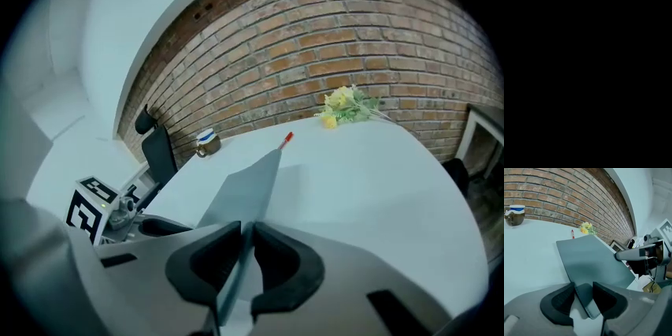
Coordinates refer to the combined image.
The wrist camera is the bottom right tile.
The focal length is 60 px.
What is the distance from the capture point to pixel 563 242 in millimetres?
162

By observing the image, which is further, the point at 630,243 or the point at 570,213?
the point at 630,243

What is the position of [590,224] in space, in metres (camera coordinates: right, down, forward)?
(0.021, -0.245, 0.500)

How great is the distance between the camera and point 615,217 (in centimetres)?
88.0

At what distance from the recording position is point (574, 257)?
139 mm

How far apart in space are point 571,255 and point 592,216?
0.671 metres

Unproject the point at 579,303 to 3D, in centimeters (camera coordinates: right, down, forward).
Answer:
(-1.4, 9.4, 8.3)

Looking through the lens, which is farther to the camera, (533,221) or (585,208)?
(585,208)

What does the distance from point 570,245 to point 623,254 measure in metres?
0.145

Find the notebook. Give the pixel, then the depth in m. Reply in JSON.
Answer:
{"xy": [589, 260], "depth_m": 0.140}

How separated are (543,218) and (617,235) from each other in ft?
4.836

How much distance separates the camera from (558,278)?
0.328 feet

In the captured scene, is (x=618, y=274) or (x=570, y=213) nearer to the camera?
(x=618, y=274)

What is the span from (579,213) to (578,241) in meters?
0.511

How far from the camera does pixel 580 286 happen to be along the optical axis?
10.4 cm

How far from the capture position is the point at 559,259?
13.7cm

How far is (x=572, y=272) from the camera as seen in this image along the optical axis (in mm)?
118

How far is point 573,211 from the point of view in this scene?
485 millimetres
